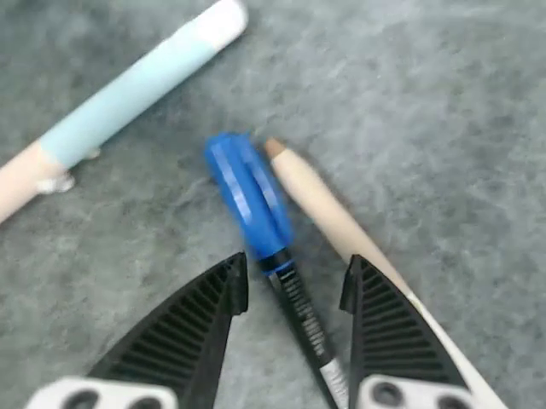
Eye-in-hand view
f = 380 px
The real-world distance between the blue-capped pen @ 249,198 and the beige stick @ 317,207 is approximately 2.4 centimeters.
The real-world distance between the point at 236,132 and the point at 124,26 is approximately 5.1 centimeters.
The real-world distance between the point at 396,274 and the point at 53,293 is approximately 11.8 centimeters.
The real-world distance between the point at 520,361 and the point at 58,134 is approximately 17.7 centimeters.
Measured from the camera, the blue-capped pen @ 249,198 is 12.2 centimeters away.
The distance between the lens and the point at 124,26 is 12.9 centimeters.
